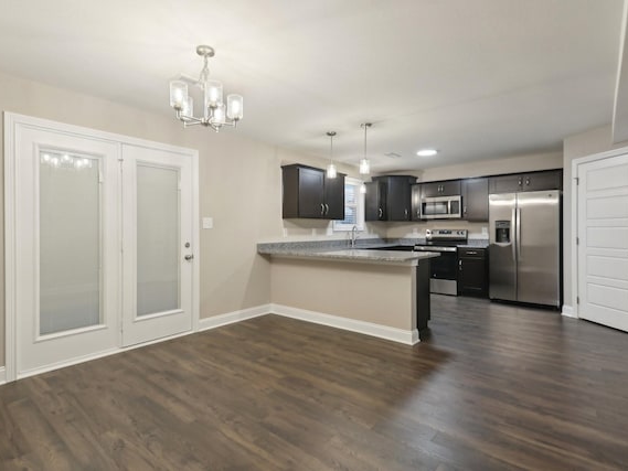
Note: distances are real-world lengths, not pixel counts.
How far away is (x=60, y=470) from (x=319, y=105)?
11.0 ft

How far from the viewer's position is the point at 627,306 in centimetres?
403

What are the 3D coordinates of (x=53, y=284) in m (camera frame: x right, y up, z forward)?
(-2.33, -0.43, 2.96)

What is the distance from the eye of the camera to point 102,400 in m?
2.37

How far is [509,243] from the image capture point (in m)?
5.50

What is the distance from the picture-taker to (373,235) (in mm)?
7321

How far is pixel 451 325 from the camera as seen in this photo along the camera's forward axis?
4259 mm

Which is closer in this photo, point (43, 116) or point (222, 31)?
point (222, 31)

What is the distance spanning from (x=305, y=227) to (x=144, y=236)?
2594 millimetres

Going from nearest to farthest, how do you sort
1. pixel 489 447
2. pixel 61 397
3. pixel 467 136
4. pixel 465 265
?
pixel 489 447
pixel 61 397
pixel 467 136
pixel 465 265

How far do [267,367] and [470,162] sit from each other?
5384 millimetres

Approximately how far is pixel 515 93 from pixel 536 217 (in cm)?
277

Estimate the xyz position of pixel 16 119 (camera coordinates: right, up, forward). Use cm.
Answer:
(-244, 95, 270)

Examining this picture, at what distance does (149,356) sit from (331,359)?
1.74 metres

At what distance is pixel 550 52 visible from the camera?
7.98 ft

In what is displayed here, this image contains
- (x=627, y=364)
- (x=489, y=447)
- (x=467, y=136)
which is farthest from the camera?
(x=467, y=136)

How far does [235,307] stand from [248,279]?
0.41 meters

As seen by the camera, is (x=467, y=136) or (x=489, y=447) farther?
(x=467, y=136)

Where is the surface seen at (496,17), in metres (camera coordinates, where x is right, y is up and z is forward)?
(1.07, 1.29, 2.04)

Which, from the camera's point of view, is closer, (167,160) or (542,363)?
(542,363)

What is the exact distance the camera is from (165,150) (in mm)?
3670

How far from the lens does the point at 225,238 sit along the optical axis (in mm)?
4339

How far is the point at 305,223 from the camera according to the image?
5.54 m
